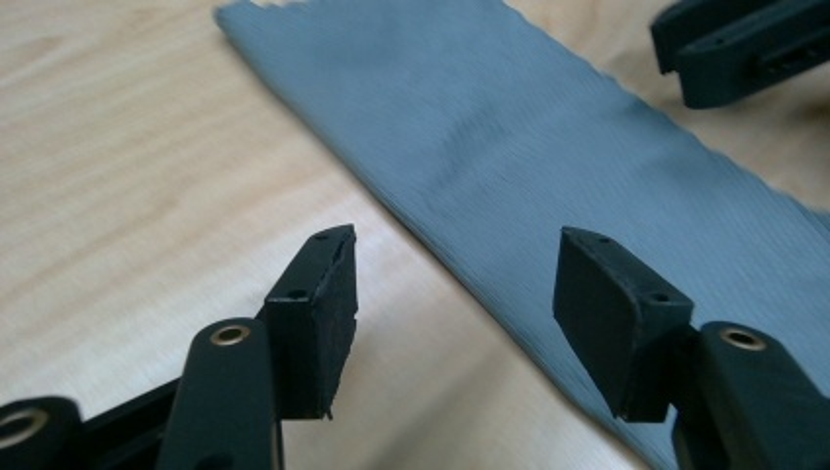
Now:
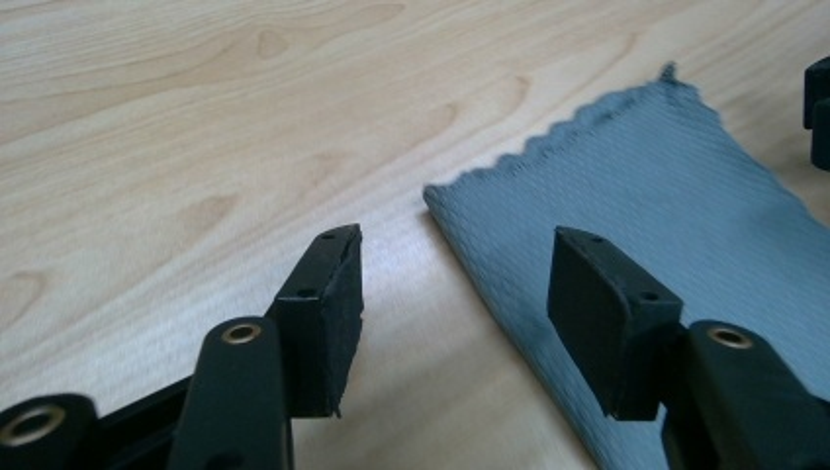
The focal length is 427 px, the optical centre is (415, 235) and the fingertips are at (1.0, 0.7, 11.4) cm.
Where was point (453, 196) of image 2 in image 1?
[247, 20]
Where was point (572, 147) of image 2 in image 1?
out of view
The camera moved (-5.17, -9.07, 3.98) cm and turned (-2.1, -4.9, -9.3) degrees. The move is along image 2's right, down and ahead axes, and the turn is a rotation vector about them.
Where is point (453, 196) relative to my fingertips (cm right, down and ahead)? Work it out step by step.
In image 1: (247, 20)
Lens distortion: small
With the camera's turn undone = (247, 20) rotated by (2.1, 4.9, 9.3) degrees = (322, -15)
Disparity in y = -15 - 196 = -211 px
Pixels from centre = -15 - 235 = -250 px
Depth = (focal length × move down - pixels from centre × move ahead) / disparity = (427 × (-9.07) - (-250) × 3.98) / (-211) = (-3872.89 - (-995)) / (-211) = -2877.89 / (-211) = 13.6 cm
Right of the camera = (x - centre x) × depth / focal length = (453 - 415) × 13.6 / 427 = 1.2 cm
Down from the camera = (y - centre y) × depth / focal length = (196 - 235) × 13.6 / 427 = -1.2 cm
From the fingertips = (right, down, depth) - fingertips = (1.2, -1.2, 13.6) - (1.0, 0.7, 11.4) = (0.2, -1.9, 2.2) cm
Between the fingers? no
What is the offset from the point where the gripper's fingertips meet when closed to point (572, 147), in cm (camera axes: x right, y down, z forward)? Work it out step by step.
In image 1: out of view, so can't triangulate
Estimated depth ≈ 15.4 cm
Right of the camera = (x - centre x) × depth / focal length = (572 - 415) × 15.4 / 427 = 5.7 cm
Down from the camera = (y - centre y) × depth / focal length = (147 - 235) × 15.4 / 427 = -3.2 cm
From the fingertips = (right, down, depth) - fingertips = (5.7, -3.2, 15.4) - (1.0, 0.7, 11.4) = (4.7, -3.9, 4.0) cm
Between the fingers? no
